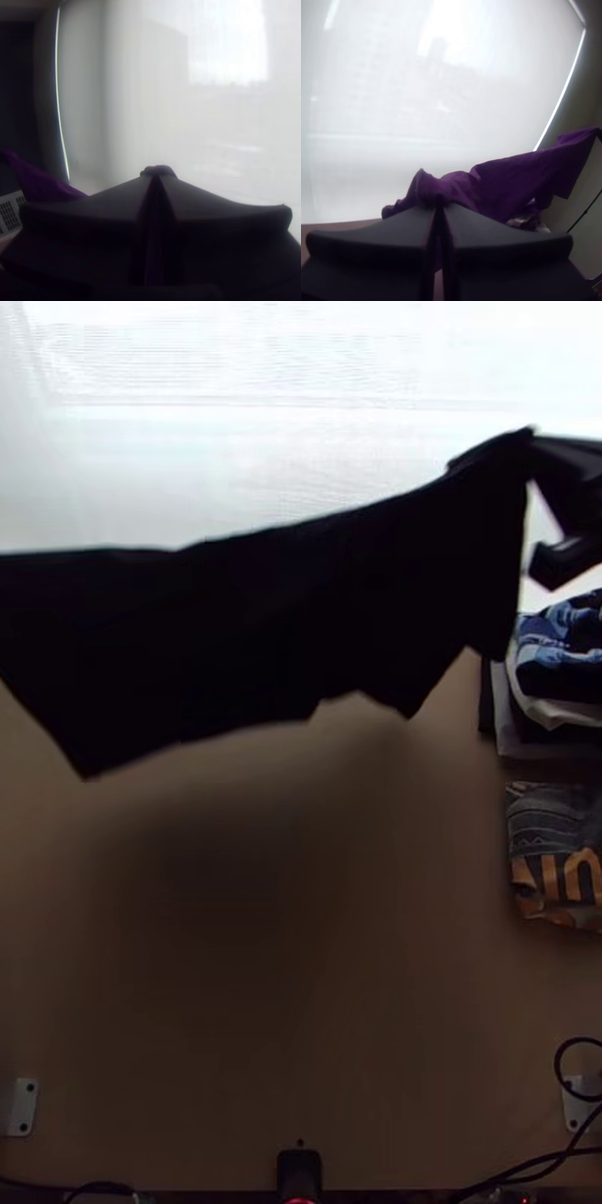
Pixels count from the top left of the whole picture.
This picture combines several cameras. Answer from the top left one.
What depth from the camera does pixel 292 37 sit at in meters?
0.33

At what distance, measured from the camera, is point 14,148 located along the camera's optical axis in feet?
4.56

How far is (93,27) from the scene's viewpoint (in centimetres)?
74.9

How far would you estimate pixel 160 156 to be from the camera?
70.7 cm

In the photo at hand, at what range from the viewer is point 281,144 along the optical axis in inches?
17.15

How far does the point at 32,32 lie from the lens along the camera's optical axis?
4.046 feet

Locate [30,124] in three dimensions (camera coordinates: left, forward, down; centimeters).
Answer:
(107.7, 147.0, -20.6)

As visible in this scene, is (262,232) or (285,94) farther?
(285,94)

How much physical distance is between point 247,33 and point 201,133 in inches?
13.27

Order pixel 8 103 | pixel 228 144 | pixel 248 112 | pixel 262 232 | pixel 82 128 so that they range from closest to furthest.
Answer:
pixel 262 232 → pixel 248 112 → pixel 228 144 → pixel 82 128 → pixel 8 103

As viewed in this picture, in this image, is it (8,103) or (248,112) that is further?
(8,103)

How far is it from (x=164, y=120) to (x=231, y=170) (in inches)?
10.96

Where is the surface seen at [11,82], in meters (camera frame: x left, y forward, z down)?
(1.196, 1.237, -0.530)

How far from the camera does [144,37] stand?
0.60 m

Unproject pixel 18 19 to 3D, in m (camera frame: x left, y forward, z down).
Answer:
(1.177, 1.058, -1.080)

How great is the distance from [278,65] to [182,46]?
0.30 meters

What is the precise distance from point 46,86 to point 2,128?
1.929 ft

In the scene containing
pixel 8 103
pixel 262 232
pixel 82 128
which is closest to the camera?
pixel 262 232

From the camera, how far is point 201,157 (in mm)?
605

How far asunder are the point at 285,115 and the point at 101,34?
2.616ft

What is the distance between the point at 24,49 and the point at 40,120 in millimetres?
675

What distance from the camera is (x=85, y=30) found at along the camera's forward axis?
0.80m
